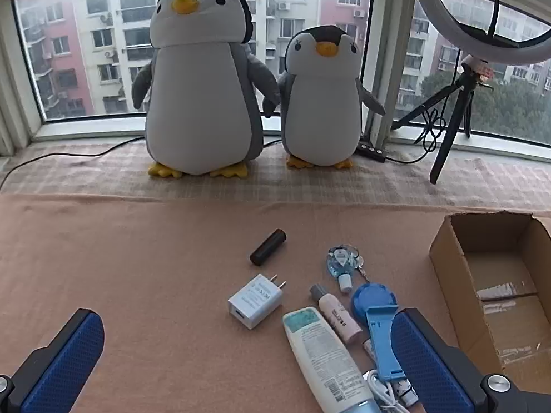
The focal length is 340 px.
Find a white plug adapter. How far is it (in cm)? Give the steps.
Location: (255, 300)
Edges: (236, 318), (275, 284)
Apparent size = sqrt((275 - 236)^2 + (318 - 284)^2) = 52 px
Physical size ≈ 5.1 cm
Distance = focal length * physical size / apparent size = 340 * 5.1 / 52 = 33.3 cm
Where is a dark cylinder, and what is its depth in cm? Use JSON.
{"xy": [266, 245], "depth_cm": 38.2}
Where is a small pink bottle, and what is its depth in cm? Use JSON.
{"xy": [334, 314], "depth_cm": 31.4}
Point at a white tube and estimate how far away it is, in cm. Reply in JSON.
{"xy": [332, 369], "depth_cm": 26.2}
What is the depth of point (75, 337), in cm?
8.7
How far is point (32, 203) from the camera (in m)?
0.46
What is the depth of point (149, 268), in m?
0.38
